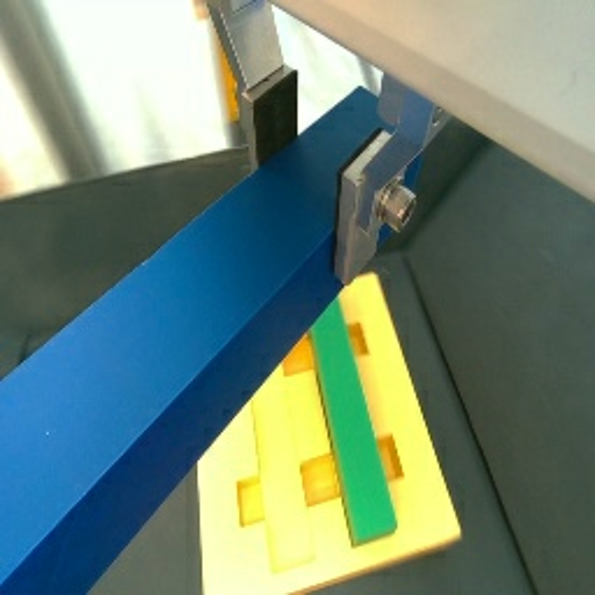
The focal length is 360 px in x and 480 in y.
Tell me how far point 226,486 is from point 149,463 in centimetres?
25.7

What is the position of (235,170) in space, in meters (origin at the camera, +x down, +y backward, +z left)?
(-0.111, -0.425, 0.065)

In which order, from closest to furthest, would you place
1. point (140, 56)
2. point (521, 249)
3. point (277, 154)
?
point (277, 154)
point (521, 249)
point (140, 56)

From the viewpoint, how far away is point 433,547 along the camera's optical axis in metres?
0.323

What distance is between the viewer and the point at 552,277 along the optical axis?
37.4cm

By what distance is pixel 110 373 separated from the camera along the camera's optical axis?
0.348ft

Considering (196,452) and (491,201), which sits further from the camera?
(491,201)

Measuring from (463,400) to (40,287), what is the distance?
1.721 feet

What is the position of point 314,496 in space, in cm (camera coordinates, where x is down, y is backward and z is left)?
(14.7, -35.5, -2.4)

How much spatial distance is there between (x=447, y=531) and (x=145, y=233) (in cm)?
40.2

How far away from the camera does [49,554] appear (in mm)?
90

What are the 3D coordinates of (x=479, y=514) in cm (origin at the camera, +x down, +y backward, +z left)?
(17.2, -37.7, -19.8)

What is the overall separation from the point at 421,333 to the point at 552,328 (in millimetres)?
144

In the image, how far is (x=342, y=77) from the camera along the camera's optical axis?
21.45 inches

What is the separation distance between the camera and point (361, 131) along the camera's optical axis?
0.165 meters

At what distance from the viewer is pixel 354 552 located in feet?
1.042

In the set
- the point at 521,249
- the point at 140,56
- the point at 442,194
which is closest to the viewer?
the point at 521,249

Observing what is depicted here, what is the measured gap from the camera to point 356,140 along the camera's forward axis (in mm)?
161

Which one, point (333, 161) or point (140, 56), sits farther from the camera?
point (140, 56)

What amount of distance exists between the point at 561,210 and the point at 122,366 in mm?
439

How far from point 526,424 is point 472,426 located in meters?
0.055

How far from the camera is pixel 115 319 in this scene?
115 mm

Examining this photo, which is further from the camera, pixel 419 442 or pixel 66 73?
pixel 66 73
